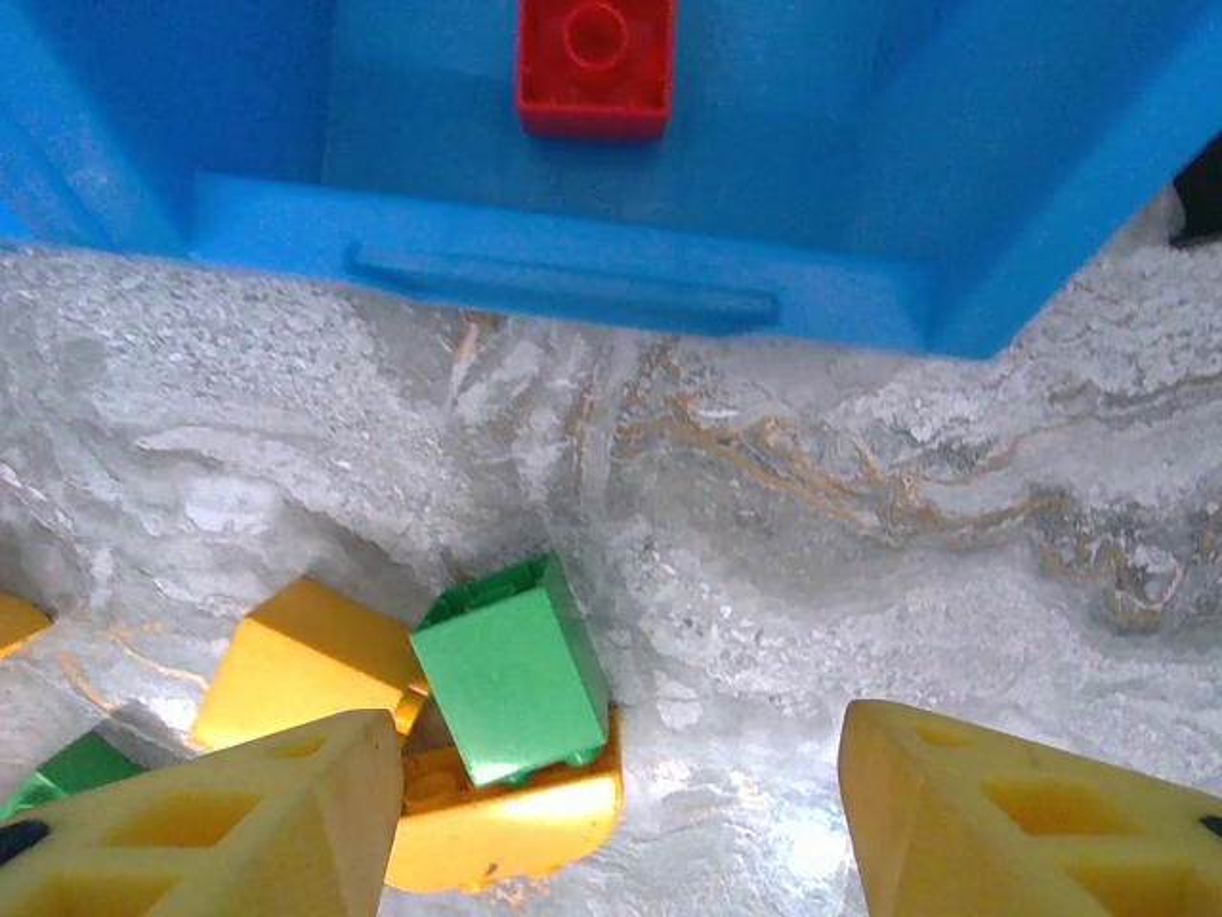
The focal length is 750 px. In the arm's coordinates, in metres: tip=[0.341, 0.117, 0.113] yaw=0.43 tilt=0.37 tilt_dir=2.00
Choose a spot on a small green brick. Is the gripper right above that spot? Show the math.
Small green brick: at (506, 658)
Going straight down, the gripper lands at: (618, 570)
Offset right in the picture: about -0.024 m
Offset up in the picture: about -0.011 m
Picture right, in the arm's axes = (cos(yaw), sin(yaw)) = (cos(0.43), sin(0.43)) = (0.909, 0.417)
Picture up, in the arm's axes = (-sin(yaw), cos(yaw)) = (-0.417, 0.909)
Move = offset right * picture right + offset up * picture up = -0.024 * (0.909, 0.417) + (-0.011) * (-0.417, 0.909) = (-0.017, -0.020) m
Goal = tip + move = (0.341, 0.117) + (-0.017, -0.020) = (0.324, 0.097) m
Length of the move = sqrt((-0.017)^2 + (-0.020)^2) = 0.026 m
Lined up (within 0.02 m)? 0.026 >= 0.02, so no
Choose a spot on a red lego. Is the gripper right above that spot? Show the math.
Red lego: at (596, 58)
Going straight down, the gripper lands at: (618, 570)
Offset right in the picture: about -0.002 m
Offset up in the picture: about 0.115 m
Picture right, in the arm's axes = (cos(yaw), sin(yaw)) = (cos(0.43), sin(0.43)) = (0.909, 0.417)
Picture up, in the arm's axes = (-sin(yaw), cos(yaw)) = (-0.417, 0.909)
Move = offset right * picture right + offset up * picture up = -0.002 * (0.909, 0.417) + 0.115 * (-0.417, 0.909) = (-0.050, 0.104) m
Goal = tip + move = (0.341, 0.117) + (-0.050, 0.104) = (0.291, 0.221) m
Length of the move = sqrt((-0.050)^2 + 0.104^2) = 0.115 m
Lined up (within 0.02 m)? 0.115 >= 0.02, so no
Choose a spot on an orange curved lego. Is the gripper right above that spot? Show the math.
Orange curved lego: at (464, 839)
Going straight down, the gripper lands at: (618, 570)
Offset right in the picture: about -0.035 m
Offset up in the picture: about -0.053 m
Picture right, in the arm's axes = (cos(yaw), sin(yaw)) = (cos(0.43), sin(0.43)) = (0.909, 0.417)
Picture up, in the arm's axes = (-sin(yaw), cos(yaw)) = (-0.417, 0.909)
Move = offset right * picture right + offset up * picture up = -0.035 * (0.909, 0.417) + (-0.053) * (-0.417, 0.909) = (-0.010, -0.063) m
Goal = tip + move = (0.341, 0.117) + (-0.010, -0.063) = (0.331, 0.054) m
Length of the move = sqrt((-0.010)^2 + (-0.063)^2) = 0.064 m
Lined up (within 0.02 m)? 0.064 >= 0.02, so no
